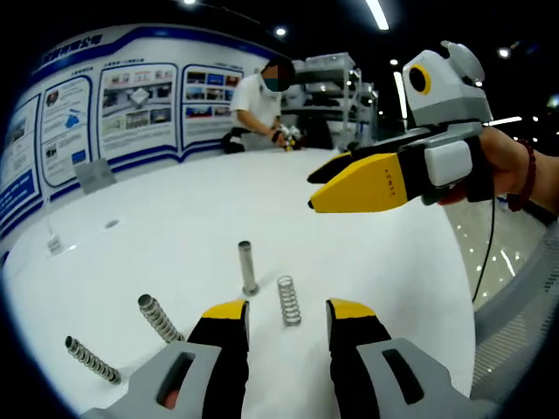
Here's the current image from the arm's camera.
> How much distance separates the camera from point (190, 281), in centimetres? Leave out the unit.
17.9
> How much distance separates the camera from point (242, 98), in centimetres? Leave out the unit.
112.1
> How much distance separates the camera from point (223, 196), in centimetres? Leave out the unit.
42.2
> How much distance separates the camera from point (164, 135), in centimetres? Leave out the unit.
163.5
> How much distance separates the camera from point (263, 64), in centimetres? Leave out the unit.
228.4
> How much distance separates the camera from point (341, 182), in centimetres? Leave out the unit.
8.7
